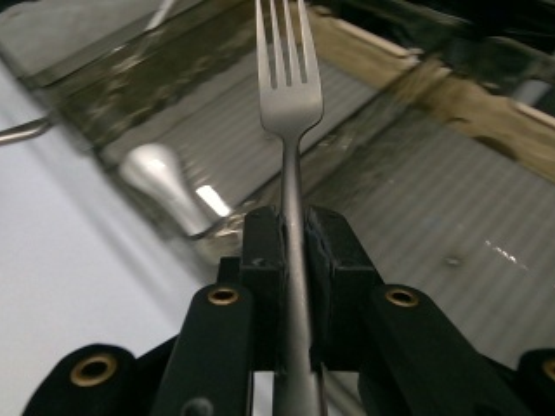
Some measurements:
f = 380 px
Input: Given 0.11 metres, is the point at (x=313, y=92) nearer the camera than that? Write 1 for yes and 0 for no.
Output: 0
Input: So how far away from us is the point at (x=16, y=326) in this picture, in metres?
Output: 0.24 metres
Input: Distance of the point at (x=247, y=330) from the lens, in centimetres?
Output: 6 centimetres
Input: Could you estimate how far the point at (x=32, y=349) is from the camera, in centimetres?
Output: 23 centimetres
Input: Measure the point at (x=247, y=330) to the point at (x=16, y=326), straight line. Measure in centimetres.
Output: 25 centimetres
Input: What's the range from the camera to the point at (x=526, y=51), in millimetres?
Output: 275 millimetres
